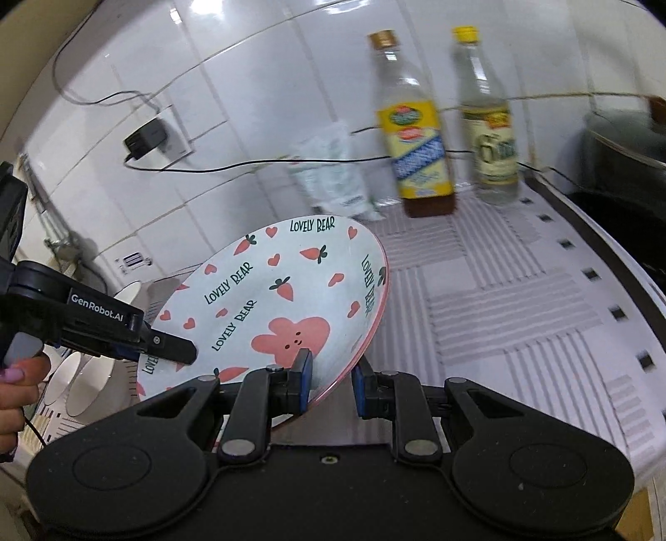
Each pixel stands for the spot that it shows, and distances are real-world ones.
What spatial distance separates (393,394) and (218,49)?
18.97 inches

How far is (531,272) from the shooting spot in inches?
10.36

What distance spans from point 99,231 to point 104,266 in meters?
0.103

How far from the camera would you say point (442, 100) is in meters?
0.363

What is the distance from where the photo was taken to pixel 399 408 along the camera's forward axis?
0.074 metres

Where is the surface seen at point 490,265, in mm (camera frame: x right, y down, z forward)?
(169, -25, 294)

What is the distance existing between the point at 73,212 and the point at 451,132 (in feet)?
2.518

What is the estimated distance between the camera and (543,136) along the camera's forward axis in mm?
366

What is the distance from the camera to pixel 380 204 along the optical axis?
1.553 ft

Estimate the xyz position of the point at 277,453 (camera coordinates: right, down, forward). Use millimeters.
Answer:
(-10, 34, 57)

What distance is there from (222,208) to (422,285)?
14.37 inches

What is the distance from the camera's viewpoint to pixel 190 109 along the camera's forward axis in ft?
1.274

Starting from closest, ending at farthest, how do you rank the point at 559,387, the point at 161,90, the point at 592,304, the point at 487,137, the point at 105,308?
the point at 105,308, the point at 559,387, the point at 592,304, the point at 487,137, the point at 161,90

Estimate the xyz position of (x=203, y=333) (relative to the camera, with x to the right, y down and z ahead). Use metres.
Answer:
(-0.094, 0.033, 0.218)

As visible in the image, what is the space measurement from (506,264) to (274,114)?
0.367 m

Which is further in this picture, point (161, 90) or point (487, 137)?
point (161, 90)

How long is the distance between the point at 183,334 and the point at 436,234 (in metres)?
0.306

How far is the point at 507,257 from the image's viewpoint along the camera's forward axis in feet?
0.956

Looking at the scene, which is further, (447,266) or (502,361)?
(447,266)

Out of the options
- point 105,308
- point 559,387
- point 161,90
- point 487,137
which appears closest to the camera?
point 105,308

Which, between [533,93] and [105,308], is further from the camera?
[533,93]

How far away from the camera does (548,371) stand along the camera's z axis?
184 mm

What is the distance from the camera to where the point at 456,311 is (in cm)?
26.7
